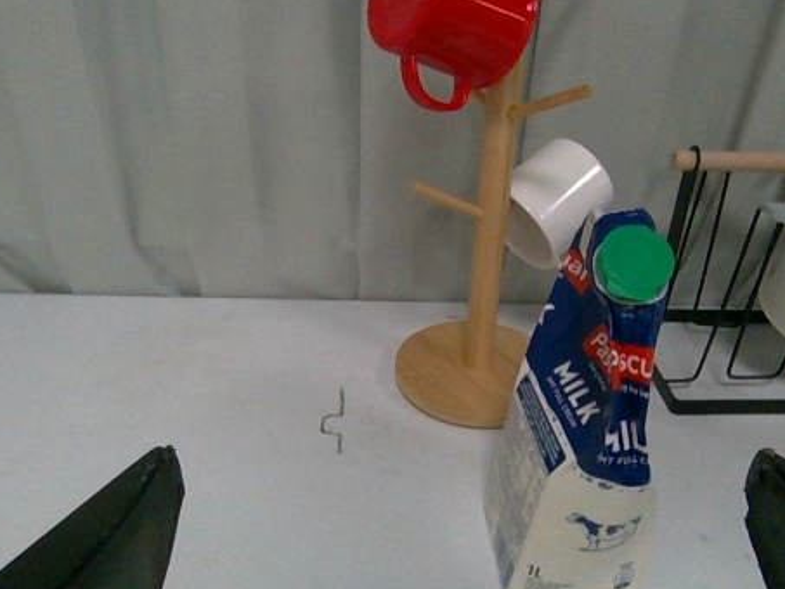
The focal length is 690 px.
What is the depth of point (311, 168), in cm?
55.3
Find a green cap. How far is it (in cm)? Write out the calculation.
Position in the image: (633, 255)
Opposite edges: (595, 264), (673, 264)
Size in pixels = 673 - 595 = 78 px
True size: about 3.1 cm
Distance = focal length * true size / size in pixels = 690 * 3.1 / 78 = 27.4 cm
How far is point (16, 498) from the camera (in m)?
0.43
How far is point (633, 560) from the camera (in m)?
0.35
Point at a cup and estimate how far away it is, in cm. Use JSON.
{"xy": [451, 4], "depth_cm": 35.7}
